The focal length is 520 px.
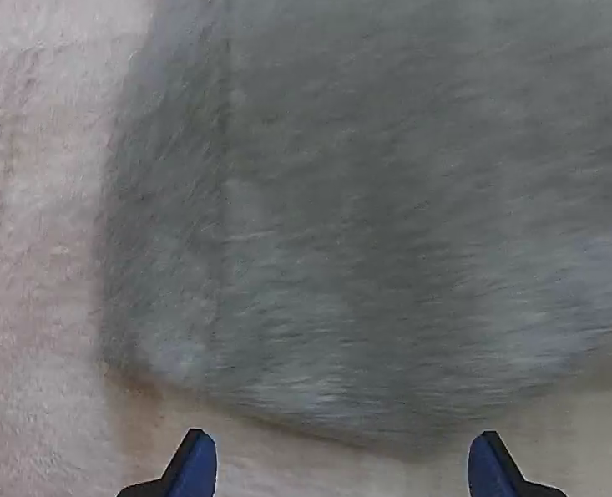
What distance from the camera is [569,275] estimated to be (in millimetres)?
130

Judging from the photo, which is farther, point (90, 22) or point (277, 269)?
point (90, 22)

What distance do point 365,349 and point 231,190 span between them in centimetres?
6.1

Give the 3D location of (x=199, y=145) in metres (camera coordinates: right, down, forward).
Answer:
(-0.033, -0.032, 0.157)

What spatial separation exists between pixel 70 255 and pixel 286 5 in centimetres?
10.6

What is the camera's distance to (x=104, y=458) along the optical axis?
0.476ft

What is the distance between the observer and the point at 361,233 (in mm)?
144

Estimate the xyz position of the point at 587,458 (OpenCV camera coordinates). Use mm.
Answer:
(85, 62, 129)

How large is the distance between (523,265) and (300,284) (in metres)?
0.062

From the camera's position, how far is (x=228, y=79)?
158 mm

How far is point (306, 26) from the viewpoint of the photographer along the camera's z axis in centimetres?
15.3

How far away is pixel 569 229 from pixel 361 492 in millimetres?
95

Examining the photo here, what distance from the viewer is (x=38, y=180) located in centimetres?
16.9

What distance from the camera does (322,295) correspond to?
14.3 cm

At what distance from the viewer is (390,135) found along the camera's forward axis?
14.4 cm

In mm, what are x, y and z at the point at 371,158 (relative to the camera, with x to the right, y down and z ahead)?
(18, -26, 145)

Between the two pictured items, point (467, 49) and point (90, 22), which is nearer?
point (467, 49)

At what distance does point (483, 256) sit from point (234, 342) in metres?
0.073

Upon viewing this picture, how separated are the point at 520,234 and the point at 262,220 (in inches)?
2.88

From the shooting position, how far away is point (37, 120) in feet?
0.576
